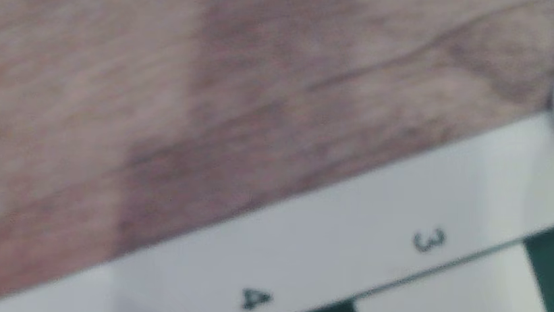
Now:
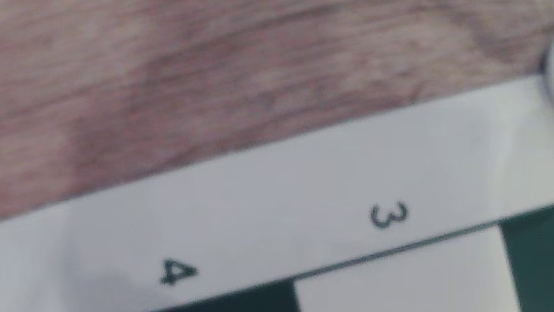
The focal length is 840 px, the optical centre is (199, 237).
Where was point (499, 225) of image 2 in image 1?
[523, 242]
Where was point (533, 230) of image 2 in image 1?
[552, 245]
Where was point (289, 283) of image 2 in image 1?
[350, 303]
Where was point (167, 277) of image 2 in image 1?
[247, 304]
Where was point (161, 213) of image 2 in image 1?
[237, 250]
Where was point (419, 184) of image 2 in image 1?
[452, 212]
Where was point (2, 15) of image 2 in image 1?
[88, 89]
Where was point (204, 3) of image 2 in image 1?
[261, 71]
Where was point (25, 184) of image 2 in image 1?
[119, 233]
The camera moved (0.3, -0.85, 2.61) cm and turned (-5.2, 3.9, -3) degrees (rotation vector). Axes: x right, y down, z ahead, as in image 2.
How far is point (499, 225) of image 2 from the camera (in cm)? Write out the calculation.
In image 1: (523, 242)
Lens distortion: too large to triangulate
Estimated depth: about 13.8 cm
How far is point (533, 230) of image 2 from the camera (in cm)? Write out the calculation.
In image 1: (552, 245)
Lens distortion: too large to triangulate
Estimated depth: about 13.8 cm
